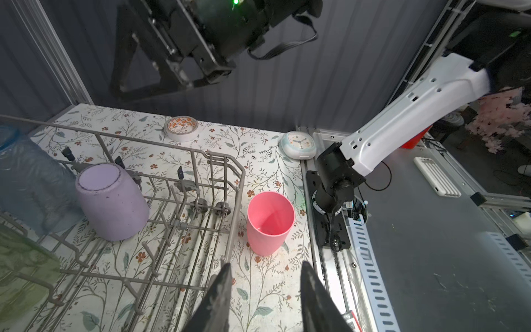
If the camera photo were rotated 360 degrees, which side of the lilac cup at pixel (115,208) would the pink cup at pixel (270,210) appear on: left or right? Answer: right
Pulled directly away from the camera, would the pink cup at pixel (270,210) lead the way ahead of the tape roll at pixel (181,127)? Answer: no
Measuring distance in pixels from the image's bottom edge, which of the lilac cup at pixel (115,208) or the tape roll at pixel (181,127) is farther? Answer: the tape roll
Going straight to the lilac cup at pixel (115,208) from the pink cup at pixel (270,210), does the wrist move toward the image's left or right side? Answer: left
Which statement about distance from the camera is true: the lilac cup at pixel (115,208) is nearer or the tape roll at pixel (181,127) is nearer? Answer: the lilac cup is nearer
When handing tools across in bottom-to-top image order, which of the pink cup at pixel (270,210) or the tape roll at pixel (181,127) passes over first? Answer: the pink cup
